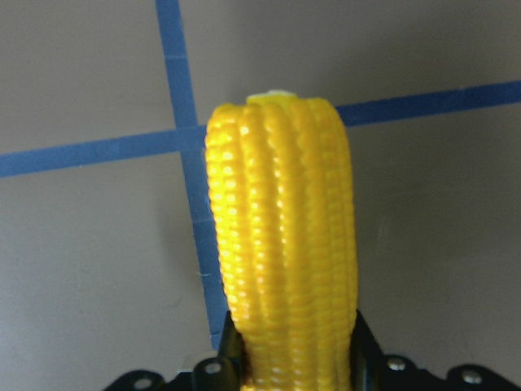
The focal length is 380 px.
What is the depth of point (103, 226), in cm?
16.9
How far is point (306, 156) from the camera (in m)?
0.11
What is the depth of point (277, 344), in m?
0.13
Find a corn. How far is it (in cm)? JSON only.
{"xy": [279, 159], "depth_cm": 11.2}
